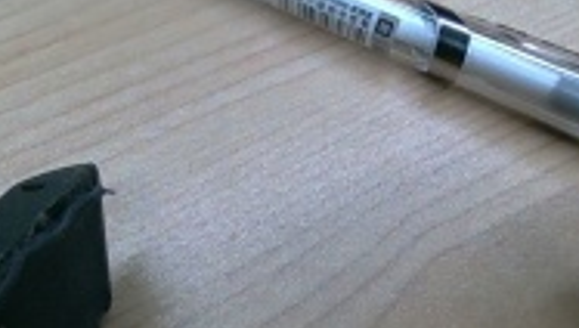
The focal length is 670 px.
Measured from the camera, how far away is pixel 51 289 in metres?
0.074

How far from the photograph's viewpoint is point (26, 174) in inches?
4.59

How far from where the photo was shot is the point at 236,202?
11.4 centimetres

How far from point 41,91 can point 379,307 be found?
7.2 centimetres

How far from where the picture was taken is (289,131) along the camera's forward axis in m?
0.120

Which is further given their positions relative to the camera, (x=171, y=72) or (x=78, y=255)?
(x=171, y=72)

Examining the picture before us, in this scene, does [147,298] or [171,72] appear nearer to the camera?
[147,298]

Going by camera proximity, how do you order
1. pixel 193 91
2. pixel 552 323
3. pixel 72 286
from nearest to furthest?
1. pixel 72 286
2. pixel 552 323
3. pixel 193 91

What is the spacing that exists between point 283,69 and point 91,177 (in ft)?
0.165

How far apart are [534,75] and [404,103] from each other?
2.3 cm

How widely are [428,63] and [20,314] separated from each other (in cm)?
8.2

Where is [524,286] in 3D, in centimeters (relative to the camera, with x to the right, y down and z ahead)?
(3.8, 2.0, 10.7)

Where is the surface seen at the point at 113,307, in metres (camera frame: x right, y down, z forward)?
(-0.028, 0.023, 0.106)

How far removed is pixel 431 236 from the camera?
0.111 m

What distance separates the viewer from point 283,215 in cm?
11.3

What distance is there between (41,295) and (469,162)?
0.075m

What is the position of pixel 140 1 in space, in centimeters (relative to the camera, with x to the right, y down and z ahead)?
(-3.0, -3.3, 13.5)

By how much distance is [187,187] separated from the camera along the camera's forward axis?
11.5cm

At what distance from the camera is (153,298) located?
10.6 centimetres

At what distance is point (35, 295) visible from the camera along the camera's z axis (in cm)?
7.1

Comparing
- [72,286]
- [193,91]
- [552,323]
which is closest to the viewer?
[72,286]
